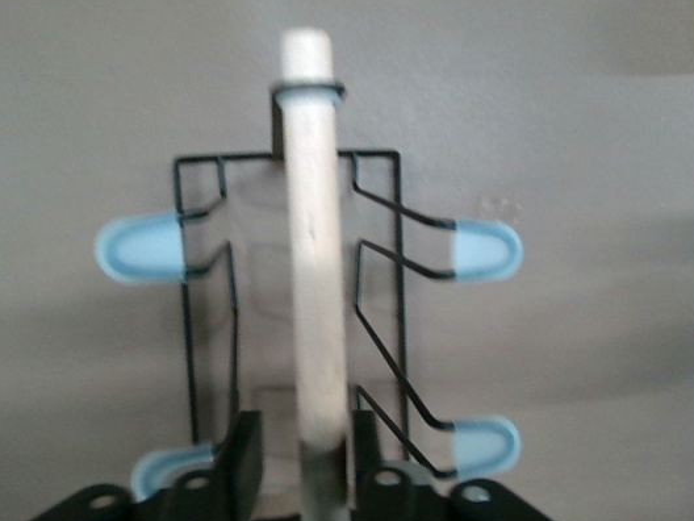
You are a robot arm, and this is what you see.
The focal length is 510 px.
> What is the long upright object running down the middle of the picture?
A pale, whitish rod
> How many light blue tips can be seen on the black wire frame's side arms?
There are four light blue tips.
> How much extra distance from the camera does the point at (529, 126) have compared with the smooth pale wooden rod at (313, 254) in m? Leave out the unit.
0.176
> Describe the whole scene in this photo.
A black wire rack with light blue coated tips stands against a plain grey surface, with a pale rod running upright through its centre. Dark gripper parts reach in from the bottom edge. The image is somewhat blurry.
